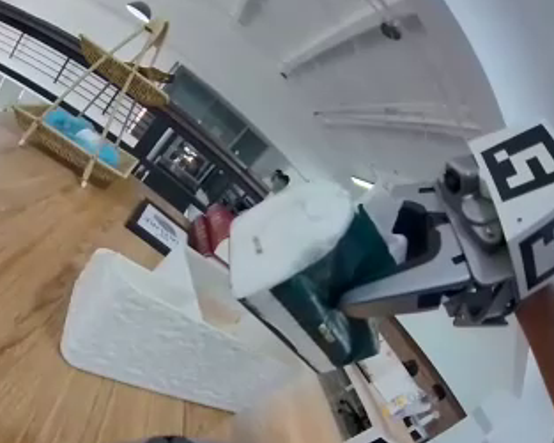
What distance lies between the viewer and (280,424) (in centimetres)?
34.6

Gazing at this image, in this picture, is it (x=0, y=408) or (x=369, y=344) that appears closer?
(x=0, y=408)

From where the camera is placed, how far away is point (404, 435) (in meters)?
1.39

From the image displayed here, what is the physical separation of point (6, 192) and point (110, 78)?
1.043 feet

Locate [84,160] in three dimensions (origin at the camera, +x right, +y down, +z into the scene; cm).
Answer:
(-33.7, -13.7, 42.1)

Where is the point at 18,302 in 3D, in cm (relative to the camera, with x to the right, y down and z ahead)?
(-21.1, 5.4, 14.6)

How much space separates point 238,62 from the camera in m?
5.28

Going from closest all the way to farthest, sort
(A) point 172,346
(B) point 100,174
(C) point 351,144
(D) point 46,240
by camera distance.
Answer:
(A) point 172,346 < (D) point 46,240 < (B) point 100,174 < (C) point 351,144

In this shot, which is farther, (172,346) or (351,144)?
(351,144)

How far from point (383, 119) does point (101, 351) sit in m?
5.05

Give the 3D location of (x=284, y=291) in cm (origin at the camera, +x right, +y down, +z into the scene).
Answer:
(0.6, 4.3, 17.2)

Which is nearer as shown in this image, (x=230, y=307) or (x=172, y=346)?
(x=172, y=346)

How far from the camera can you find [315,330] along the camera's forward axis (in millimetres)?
200

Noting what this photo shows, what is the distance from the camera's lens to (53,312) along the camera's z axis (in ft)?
0.56

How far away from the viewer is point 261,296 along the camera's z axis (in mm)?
169

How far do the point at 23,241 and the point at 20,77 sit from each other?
103.5 centimetres

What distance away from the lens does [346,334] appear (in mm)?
222

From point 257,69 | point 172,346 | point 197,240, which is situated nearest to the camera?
point 172,346

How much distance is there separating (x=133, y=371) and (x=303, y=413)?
0.39m

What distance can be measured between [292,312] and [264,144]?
6222mm

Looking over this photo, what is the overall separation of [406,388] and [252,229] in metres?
1.64

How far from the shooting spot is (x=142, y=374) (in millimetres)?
180

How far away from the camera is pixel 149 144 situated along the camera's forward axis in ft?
3.12
